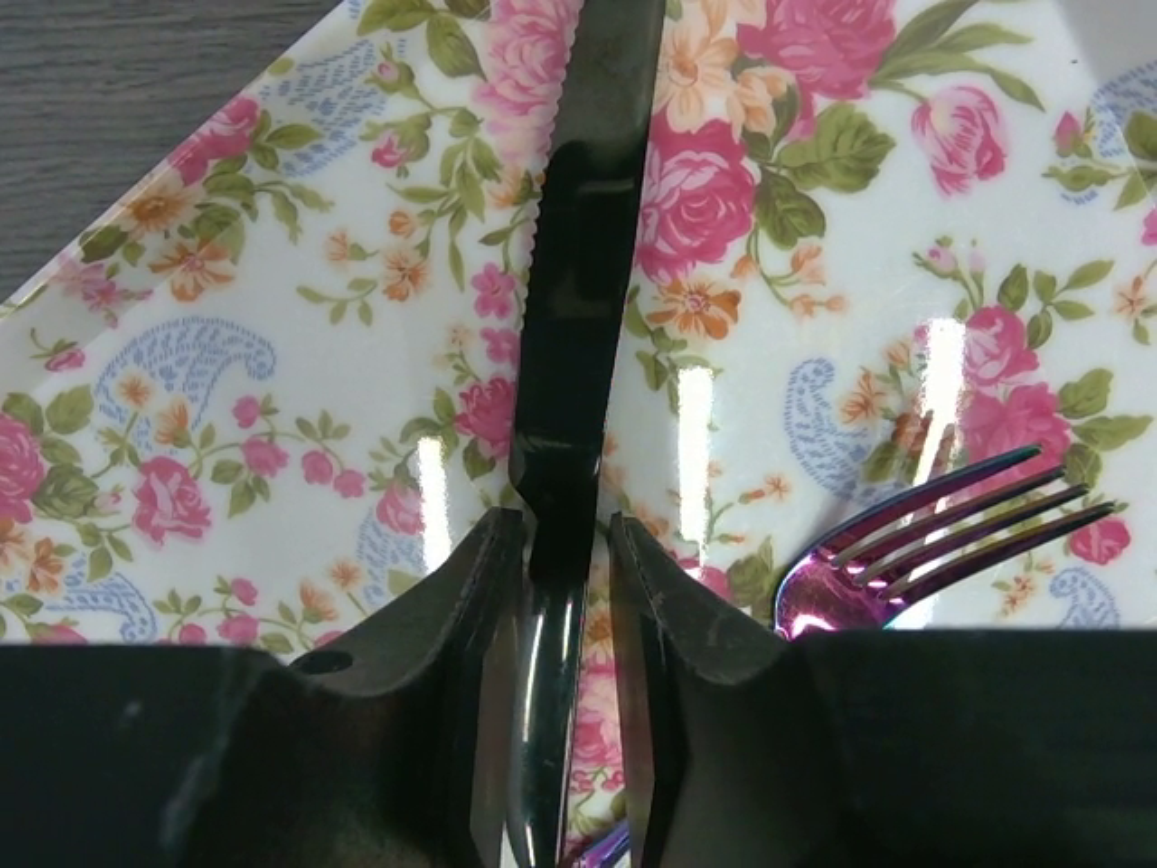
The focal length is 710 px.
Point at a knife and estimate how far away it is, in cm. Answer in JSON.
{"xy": [588, 208], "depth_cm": 12.8}
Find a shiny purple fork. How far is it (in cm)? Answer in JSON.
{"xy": [850, 583], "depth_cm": 15.5}
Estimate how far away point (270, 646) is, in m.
0.163
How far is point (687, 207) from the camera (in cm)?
13.6
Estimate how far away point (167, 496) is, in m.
0.154
